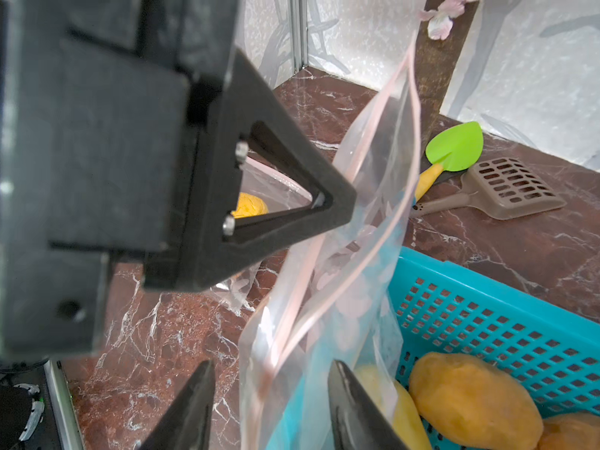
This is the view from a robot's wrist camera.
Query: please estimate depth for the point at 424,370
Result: I'd say 24.8 cm.
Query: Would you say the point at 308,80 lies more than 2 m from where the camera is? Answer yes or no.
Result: no
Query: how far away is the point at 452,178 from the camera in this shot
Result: The depth is 42.5 cm.
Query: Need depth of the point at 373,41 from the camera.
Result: Maybe 54.6 cm.
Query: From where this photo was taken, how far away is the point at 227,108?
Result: 6.5 cm.
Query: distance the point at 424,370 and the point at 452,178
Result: 28.8 cm or so.
